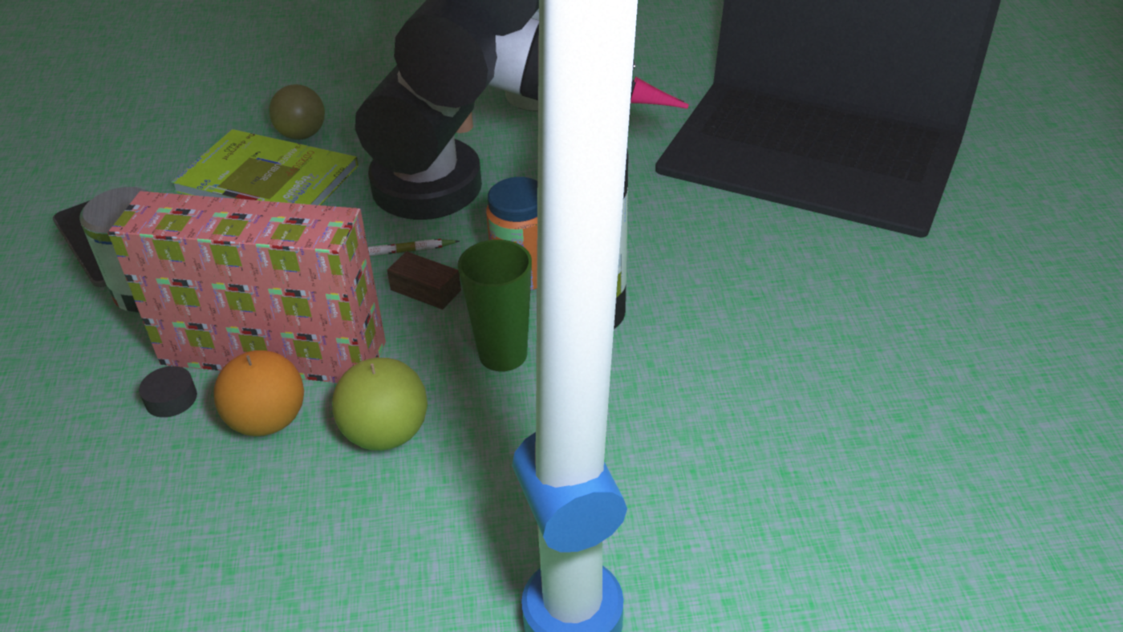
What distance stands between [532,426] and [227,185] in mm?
514

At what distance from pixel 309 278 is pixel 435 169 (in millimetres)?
302

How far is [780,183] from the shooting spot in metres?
1.198

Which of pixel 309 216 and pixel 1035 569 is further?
pixel 309 216

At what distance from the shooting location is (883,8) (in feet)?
4.045

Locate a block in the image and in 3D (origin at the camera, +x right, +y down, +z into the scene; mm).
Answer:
(424,280), at (-137, -36, 1061)

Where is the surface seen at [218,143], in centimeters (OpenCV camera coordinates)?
(-41.7, -20.9, 128.8)

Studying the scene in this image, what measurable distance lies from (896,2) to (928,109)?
133mm

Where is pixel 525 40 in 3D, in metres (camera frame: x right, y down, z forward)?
(-0.035, -0.262, 1.006)

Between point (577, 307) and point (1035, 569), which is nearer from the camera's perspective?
point (577, 307)

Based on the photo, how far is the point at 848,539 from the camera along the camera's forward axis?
0.853m

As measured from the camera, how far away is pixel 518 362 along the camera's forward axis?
1.003 metres

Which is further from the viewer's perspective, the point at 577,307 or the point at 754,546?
the point at 754,546

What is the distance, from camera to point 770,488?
0.892m

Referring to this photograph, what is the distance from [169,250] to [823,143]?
2.450 ft

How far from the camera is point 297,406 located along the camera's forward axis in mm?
935

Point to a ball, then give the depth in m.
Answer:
(297,111), 1.269 m

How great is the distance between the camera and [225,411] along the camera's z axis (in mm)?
914

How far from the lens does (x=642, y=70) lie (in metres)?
1.420
